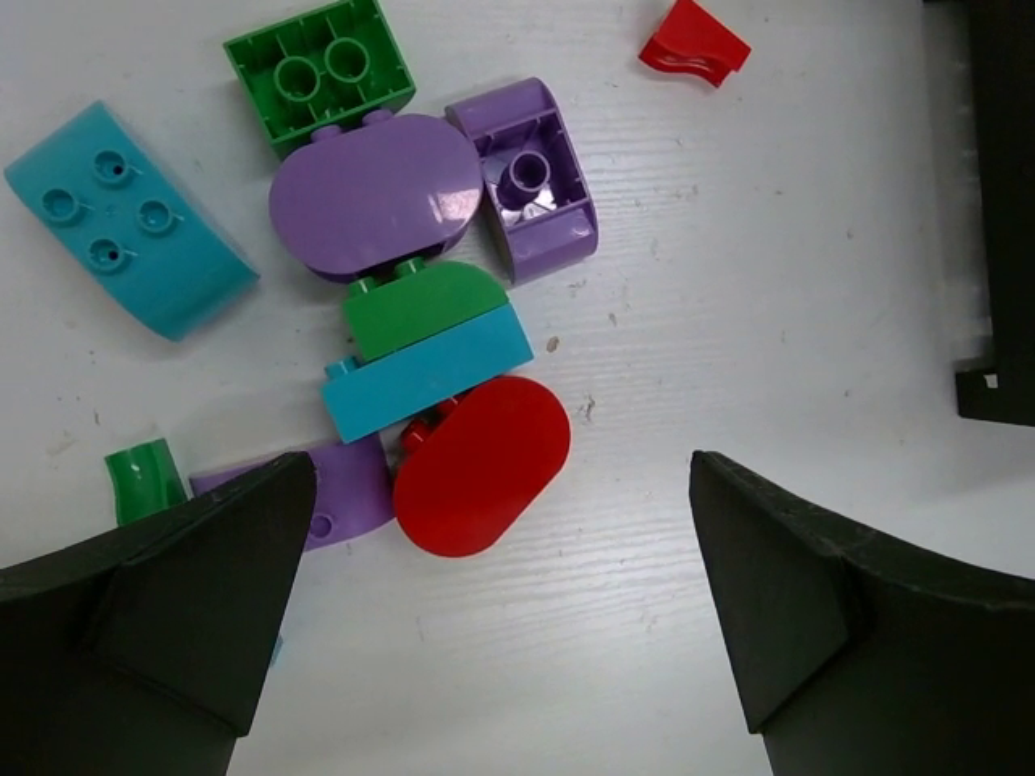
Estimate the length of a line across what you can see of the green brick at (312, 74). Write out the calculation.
True size ≈ 4.7 cm
Edge pixels: (250, 101), (393, 40)
Size in pixels = √((393 − 250)² + (101 − 40)²) = 155 px
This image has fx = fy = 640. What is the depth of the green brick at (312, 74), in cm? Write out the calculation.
Distance from the camera = focal length × true size ÷ size in pixels = 640 × 4.7 ÷ 155 = 19.4 cm
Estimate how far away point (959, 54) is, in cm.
25.3
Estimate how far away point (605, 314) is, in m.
0.233
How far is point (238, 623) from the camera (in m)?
0.113
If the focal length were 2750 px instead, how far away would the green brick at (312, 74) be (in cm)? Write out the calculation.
Distance from the camera = focal length × true size ÷ size in pixels = 2750 × 4.7 ÷ 155 = 83.4 cm
